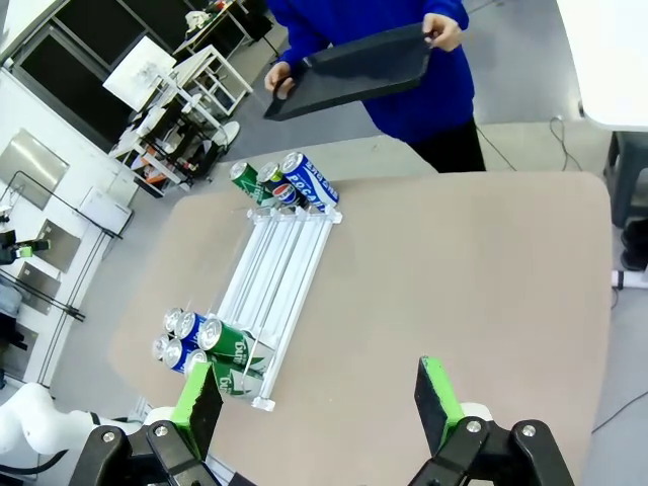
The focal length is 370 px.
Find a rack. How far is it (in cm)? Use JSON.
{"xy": [264, 298], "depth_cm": 70.2}
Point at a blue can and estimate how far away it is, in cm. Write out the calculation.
Location: (302, 174)
Opposite edges: (286, 157), (333, 206)
Apparent size = sqrt((333 - 286)^2 + (206 - 157)^2) = 68 px
Physical size ≈ 13.2 cm
Distance from the camera = focal length * physical size / apparent size = 370 * 13.2 / 68 = 71.8 cm
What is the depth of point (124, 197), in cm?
405.5
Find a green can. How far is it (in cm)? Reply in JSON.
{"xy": [241, 172], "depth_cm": 74.0}
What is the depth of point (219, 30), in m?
4.007
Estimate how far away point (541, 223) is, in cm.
47.5
